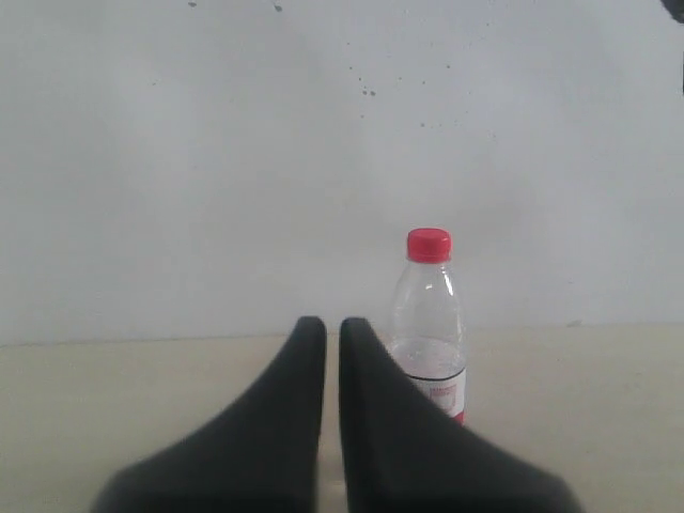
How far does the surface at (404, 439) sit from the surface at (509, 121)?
It's about 65.2 centimeters.

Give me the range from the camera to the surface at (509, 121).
The depth is 66.4 centimeters.

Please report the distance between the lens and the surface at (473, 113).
Somewhere near 65.8 centimeters.

